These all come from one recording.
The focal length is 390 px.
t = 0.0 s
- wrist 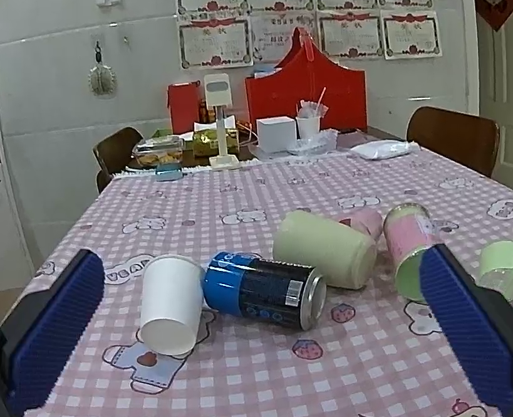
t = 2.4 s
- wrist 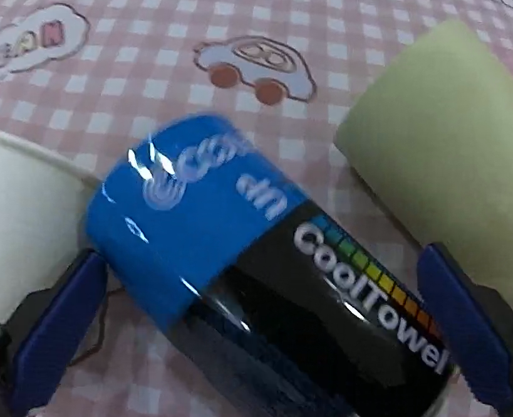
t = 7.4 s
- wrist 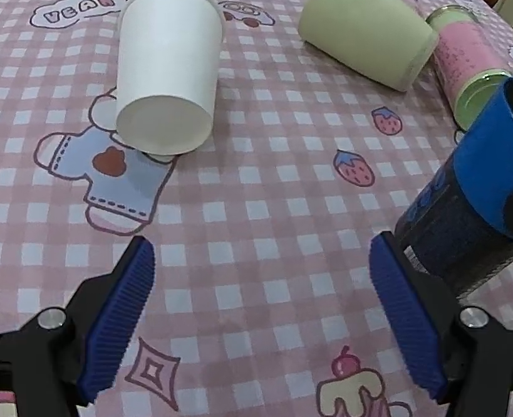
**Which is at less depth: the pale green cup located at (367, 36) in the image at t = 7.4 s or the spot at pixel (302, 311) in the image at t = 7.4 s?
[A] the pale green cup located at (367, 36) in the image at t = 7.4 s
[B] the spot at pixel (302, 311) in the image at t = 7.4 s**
B

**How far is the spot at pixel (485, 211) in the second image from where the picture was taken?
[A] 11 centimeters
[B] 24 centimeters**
A

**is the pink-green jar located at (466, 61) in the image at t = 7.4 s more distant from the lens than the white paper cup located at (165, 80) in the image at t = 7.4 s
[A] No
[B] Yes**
B

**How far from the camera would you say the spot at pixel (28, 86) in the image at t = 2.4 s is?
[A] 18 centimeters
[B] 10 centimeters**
A

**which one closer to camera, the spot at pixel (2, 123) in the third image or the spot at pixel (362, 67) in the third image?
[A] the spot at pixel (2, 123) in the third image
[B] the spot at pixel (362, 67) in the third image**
A

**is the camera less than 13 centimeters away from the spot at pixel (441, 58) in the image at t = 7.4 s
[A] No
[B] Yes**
A

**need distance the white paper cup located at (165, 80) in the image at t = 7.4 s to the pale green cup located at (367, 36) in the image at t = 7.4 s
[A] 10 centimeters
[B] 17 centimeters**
B

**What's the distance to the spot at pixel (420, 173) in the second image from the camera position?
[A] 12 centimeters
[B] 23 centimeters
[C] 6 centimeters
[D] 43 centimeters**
A

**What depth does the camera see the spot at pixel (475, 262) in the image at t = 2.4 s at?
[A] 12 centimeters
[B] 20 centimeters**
A

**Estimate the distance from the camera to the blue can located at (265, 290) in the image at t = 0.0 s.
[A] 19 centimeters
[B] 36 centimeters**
B

